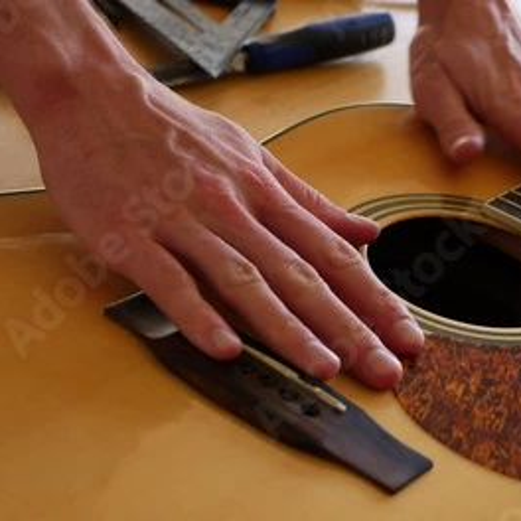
1. Calculate the distance from the black guitar bridge at column 279, row 399 to the guitar sound hole at column 470, row 273. (in centimetres) A rough figure will do. Number only.
18
2. Looking at this photo, what's the depth of the guitar sound hole (centimetres)? A rough figure will do. Number only.
83
3. How far from the camera would you say the black guitar bridge is (centimetres)? A rough figure will do. Number only.
68
4. The spot at pixel column 75, row 97: more than 30 centimeters from the lens or not? True or false?
True.
5. Camera-to-spot at pixel column 320, row 281 range (centimetres)? A rough figure will do. Number only.
71
6. Estimate the distance from the camera to the spot at pixel column 302, row 344. (in centimetres) A rough figure will do. Number only.
69
7. Find the distance between the spot at pixel column 186, row 237 and the spot at pixel column 320, row 281. (in centimetres) A rough figure will do. Number only.
6
